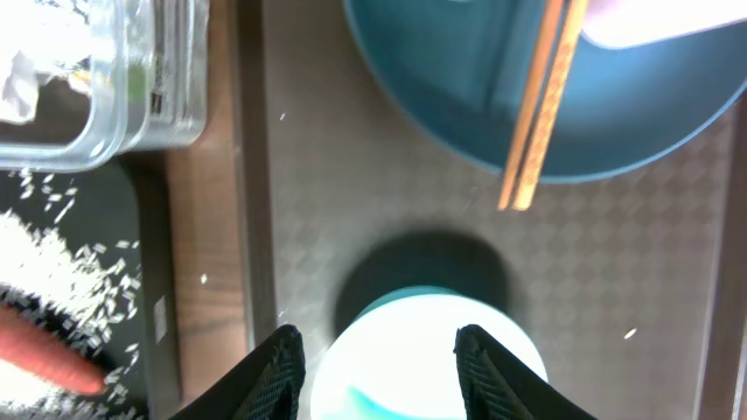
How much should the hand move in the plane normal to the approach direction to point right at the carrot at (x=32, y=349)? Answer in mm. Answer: 199 mm to the left and 96 mm down
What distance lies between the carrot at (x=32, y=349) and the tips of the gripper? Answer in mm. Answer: Approximately 239 mm
